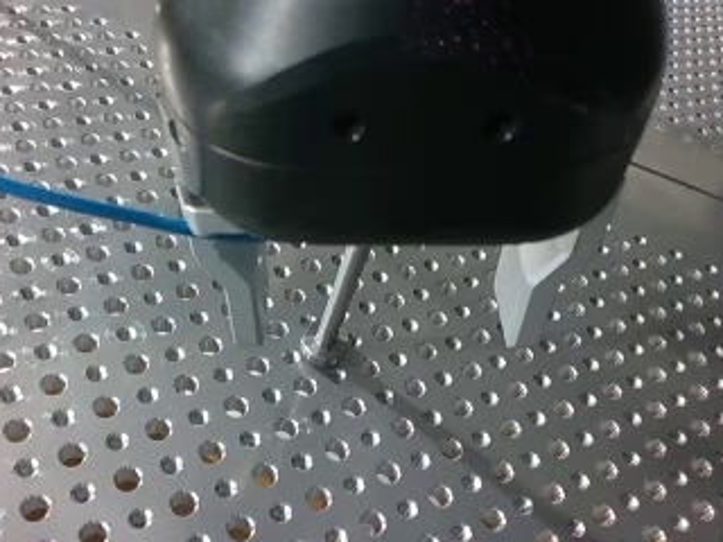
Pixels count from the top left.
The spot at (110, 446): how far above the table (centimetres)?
0
